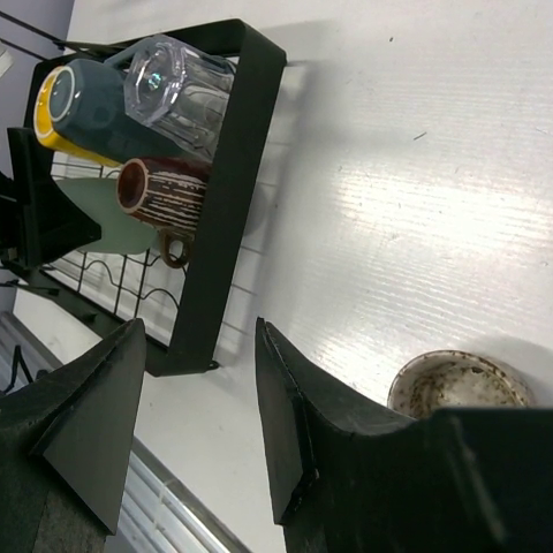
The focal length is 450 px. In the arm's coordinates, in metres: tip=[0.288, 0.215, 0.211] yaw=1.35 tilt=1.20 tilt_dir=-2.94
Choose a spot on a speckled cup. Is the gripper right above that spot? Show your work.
Speckled cup: at (439, 379)
Where the gripper would land: (435, 334)
Error right in the image ~ 0.003 m
Error up in the image ~ -0.027 m
Image right, in the arm's axes = (cos(yaw), sin(yaw)) = (cos(1.35), sin(1.35)) = (0.219, 0.976)
Image up, in the arm's axes = (-sin(yaw), cos(yaw)) = (-0.976, 0.219)
Move = error right * image right + error up * image up = 0.003 * (0.219, 0.976) + (-0.027) * (-0.976, 0.219) = (0.027, -0.003) m
Goal = tip + move = (0.288, 0.215) + (0.027, -0.003) = (0.315, 0.212) m
Length of the move = sqrt(0.027**2 + (-0.003)**2) = 0.027 m
Lined up (within 0.02 m)? 0.027 >= 0.02, so no
